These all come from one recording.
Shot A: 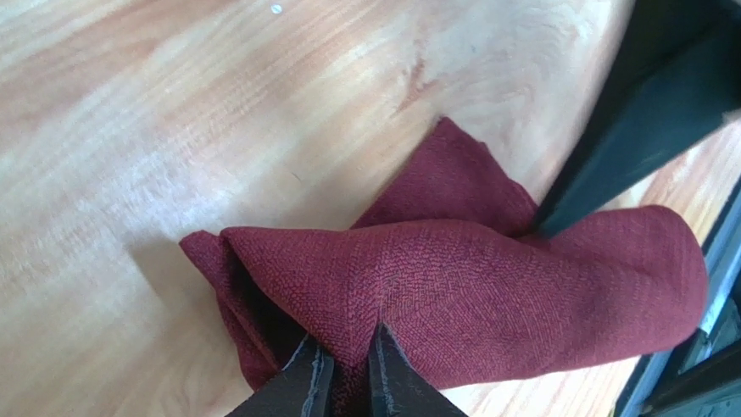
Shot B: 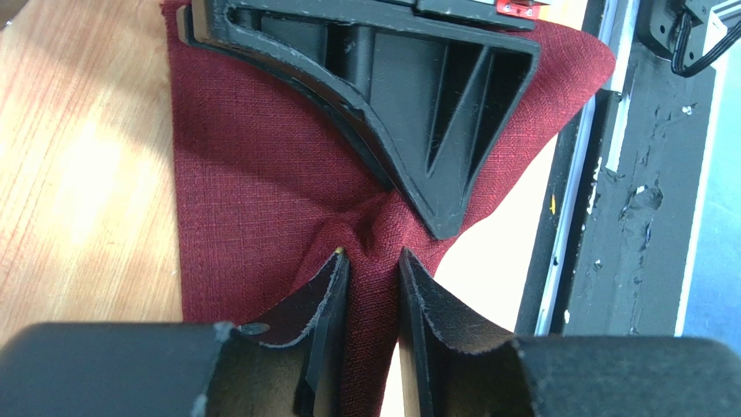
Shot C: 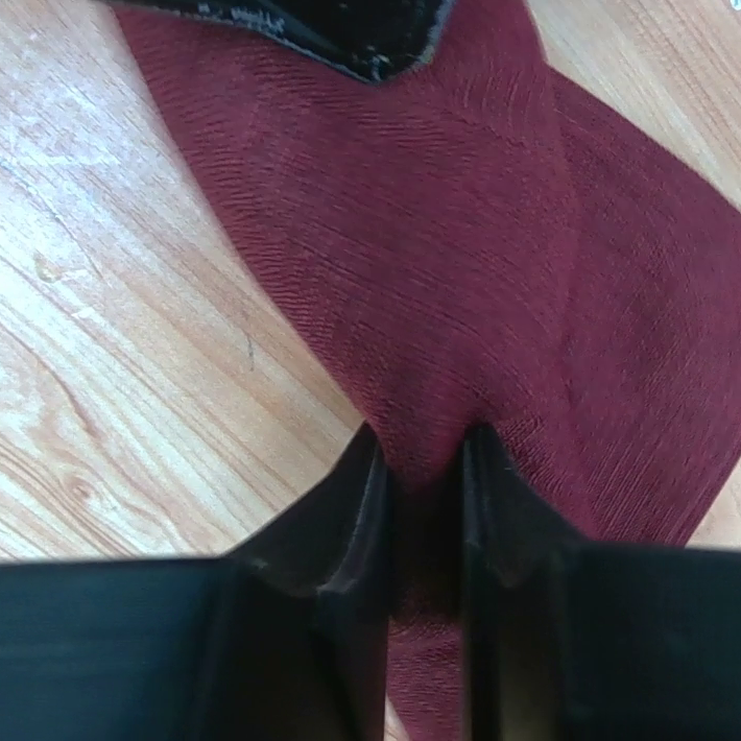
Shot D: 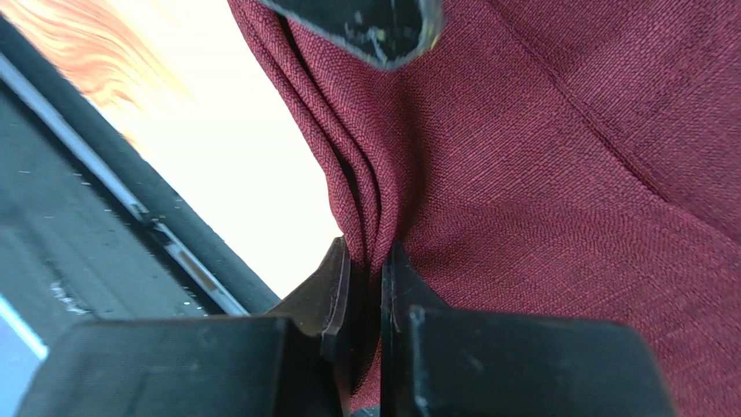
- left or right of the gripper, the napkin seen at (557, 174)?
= right
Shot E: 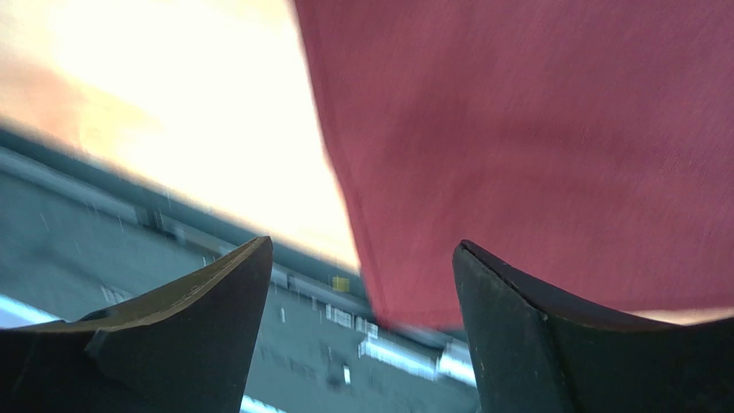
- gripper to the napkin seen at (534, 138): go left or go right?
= right
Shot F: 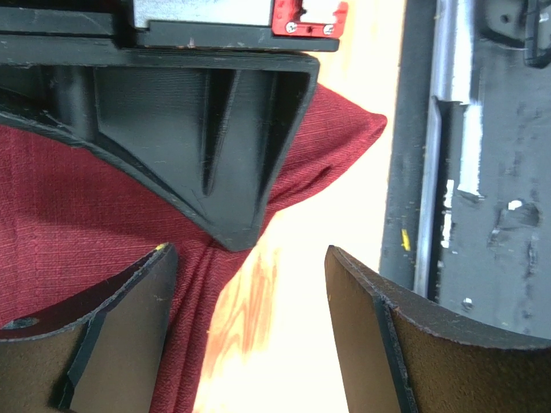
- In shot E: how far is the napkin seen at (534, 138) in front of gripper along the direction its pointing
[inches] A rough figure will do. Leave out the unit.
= 3
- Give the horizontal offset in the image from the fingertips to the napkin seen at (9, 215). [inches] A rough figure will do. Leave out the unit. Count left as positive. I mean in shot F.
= 4
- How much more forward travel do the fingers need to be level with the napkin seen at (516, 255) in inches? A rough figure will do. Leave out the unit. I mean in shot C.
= 1
